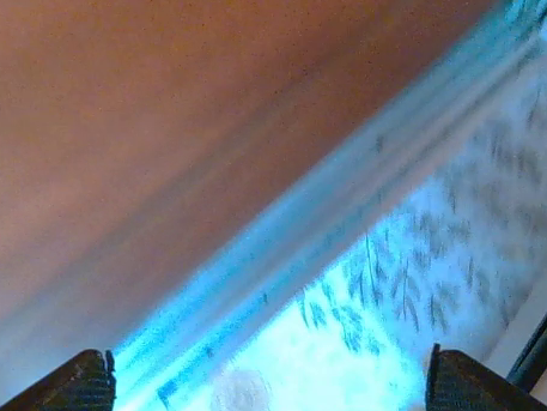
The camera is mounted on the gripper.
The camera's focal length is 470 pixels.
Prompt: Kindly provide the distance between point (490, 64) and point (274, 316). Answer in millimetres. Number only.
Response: 280

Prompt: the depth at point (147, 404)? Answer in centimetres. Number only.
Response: 32.1

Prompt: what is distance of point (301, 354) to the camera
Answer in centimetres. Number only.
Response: 32.9

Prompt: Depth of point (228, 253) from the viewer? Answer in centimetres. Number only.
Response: 34.3

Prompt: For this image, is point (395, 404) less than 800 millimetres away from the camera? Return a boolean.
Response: true

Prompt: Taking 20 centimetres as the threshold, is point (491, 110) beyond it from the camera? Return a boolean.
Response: true

